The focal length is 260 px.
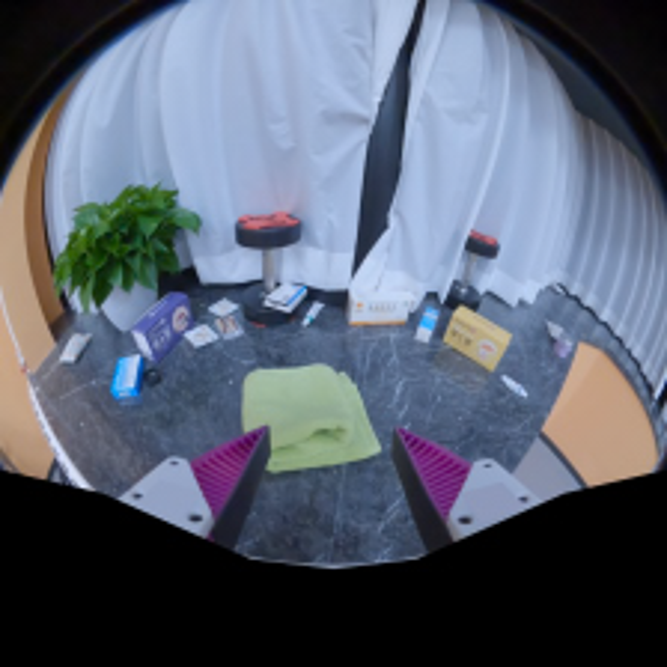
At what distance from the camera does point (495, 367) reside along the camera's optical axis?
23.92 inches

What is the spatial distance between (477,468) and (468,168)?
2.163 ft

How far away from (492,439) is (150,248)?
859mm

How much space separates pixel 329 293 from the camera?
0.729 m

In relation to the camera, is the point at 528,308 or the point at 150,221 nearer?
the point at 150,221

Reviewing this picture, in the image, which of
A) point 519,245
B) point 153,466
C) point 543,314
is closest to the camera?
point 153,466

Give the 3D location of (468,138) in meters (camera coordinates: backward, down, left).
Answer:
(-0.418, -0.461, -0.321)

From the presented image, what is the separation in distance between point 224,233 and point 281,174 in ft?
0.754

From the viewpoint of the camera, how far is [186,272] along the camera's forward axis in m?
0.815

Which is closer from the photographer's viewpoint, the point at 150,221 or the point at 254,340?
the point at 150,221

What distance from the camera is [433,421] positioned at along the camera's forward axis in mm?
475

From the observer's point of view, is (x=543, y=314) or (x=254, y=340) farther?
(x=543, y=314)

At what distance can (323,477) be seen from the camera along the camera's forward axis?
0.373 metres

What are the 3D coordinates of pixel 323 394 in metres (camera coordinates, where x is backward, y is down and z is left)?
(-0.443, 0.107, 0.019)

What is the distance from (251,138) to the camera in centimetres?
43.3

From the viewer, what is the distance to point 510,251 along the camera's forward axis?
0.798 m

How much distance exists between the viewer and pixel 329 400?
42.8cm

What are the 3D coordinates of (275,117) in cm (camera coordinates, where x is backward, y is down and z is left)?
(-38.6, -44.4, 12.1)

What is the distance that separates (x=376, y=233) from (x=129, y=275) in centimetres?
62.0

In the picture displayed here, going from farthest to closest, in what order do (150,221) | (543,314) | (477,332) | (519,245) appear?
(543,314) > (519,245) > (477,332) > (150,221)

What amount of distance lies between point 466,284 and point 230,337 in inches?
30.83

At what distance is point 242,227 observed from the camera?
0.520 m

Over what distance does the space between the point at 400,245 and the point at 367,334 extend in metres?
0.250
